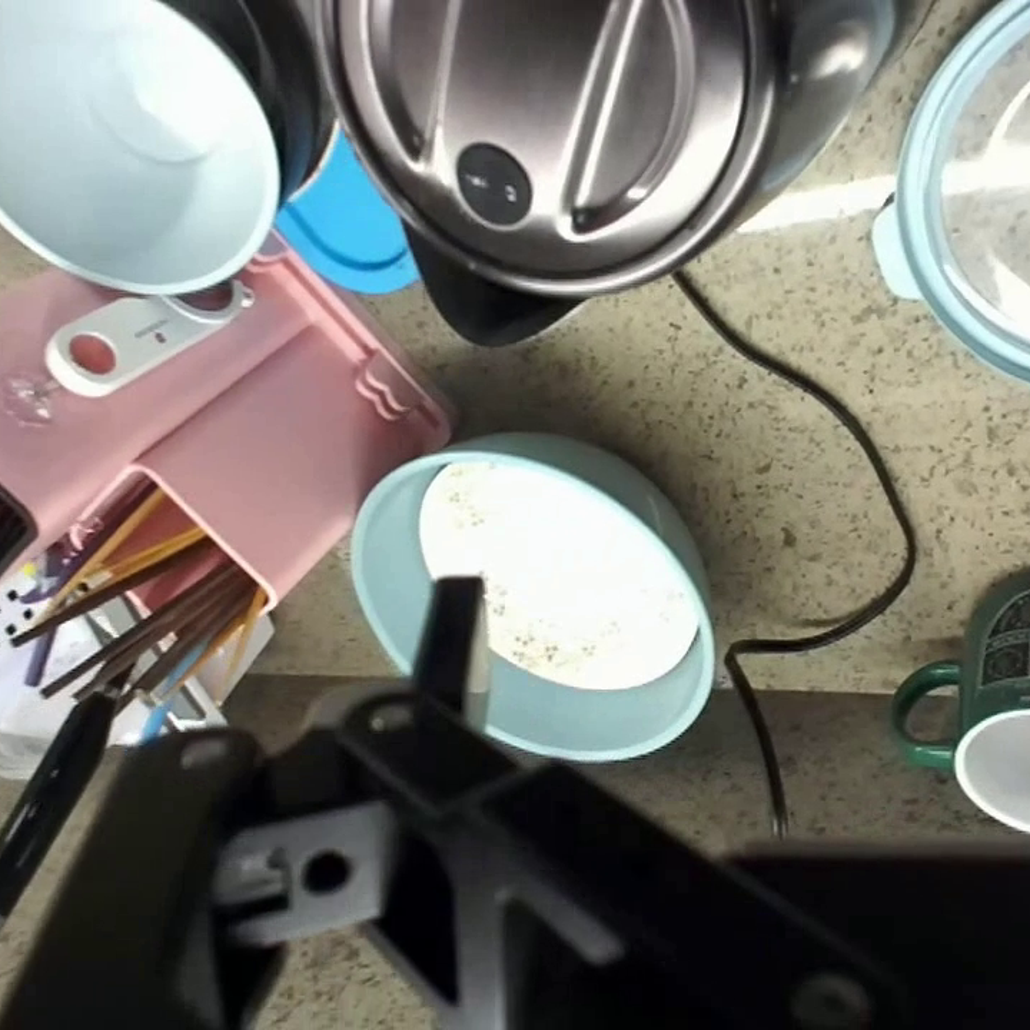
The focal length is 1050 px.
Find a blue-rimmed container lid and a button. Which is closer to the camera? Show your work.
Blue-rimmed container lid: at (335, 223), depth ≈ 58.1 cm
Button: at (494, 183), depth ≈ 24.2 cm
Depths: 24.2 < 58.1
Answer: button
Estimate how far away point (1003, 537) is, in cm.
55.4
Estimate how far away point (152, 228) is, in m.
0.525
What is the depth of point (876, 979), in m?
0.072
